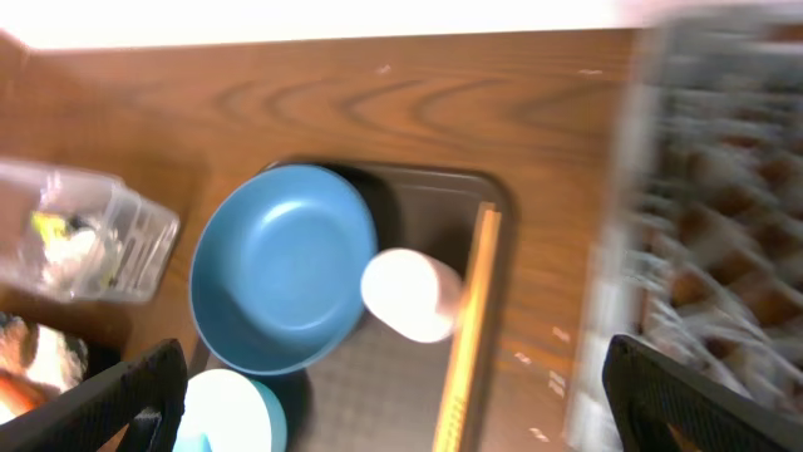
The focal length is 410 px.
Project the fingertip-to-light blue cup at (232, 421) vector onto the approach axis: how long is it? Give it in mm. Answer in a sentence. Answer: The approach depth from the fingertips to the light blue cup at (232, 421) is about 203 millimetres.
Compute the distance from the fingertips to the light blue bowl at (285, 250). Give it in mm. Answer in a sentence. Answer: From the end effector fingertips to the light blue bowl at (285, 250) it is 368 millimetres.
What lateral and vertical jog brings the TCP onto the line toward the light blue cup at (232, 421)? Give it in mm. Answer in a sentence. Answer: The lateral and vertical move bringing the gripper in line with the light blue cup at (232, 421) is 160 millimetres left and 264 millimetres down.
